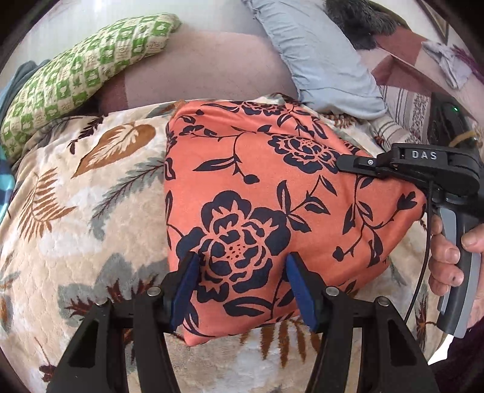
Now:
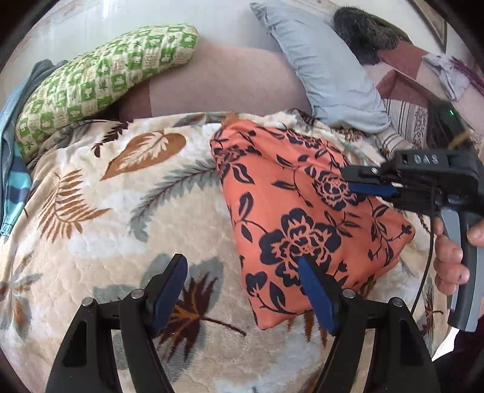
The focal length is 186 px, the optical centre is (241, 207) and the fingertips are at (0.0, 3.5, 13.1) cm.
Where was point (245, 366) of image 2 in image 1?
[188, 378]
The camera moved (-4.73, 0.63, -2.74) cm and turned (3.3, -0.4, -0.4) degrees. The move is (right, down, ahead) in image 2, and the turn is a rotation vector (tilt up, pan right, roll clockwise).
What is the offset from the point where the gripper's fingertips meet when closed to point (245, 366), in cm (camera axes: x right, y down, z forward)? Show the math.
Match in image 1: (188, 378)
Lens distortion: too large to triangulate
Depth by eye ≈ 12.1 cm
Right of the camera ≈ 0.4 cm
Down from the camera ≈ 14.3 cm
From the fingertips = (right, down, depth) - fingertips = (0.4, 14.3, 12.1) - (0.0, 3.5, 13.1) = (0.4, 10.8, -1.0) cm
Between the fingers? no
